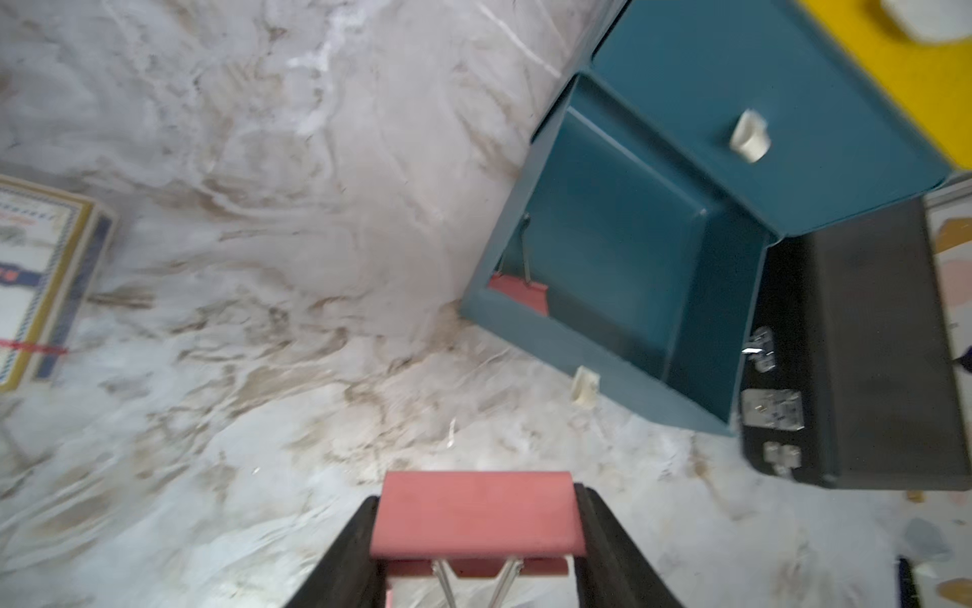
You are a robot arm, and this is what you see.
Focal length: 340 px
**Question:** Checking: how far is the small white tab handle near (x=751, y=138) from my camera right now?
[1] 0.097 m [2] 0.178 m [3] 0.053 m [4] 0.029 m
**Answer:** [2]

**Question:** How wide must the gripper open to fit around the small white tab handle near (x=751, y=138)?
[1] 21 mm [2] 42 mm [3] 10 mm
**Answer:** [1]

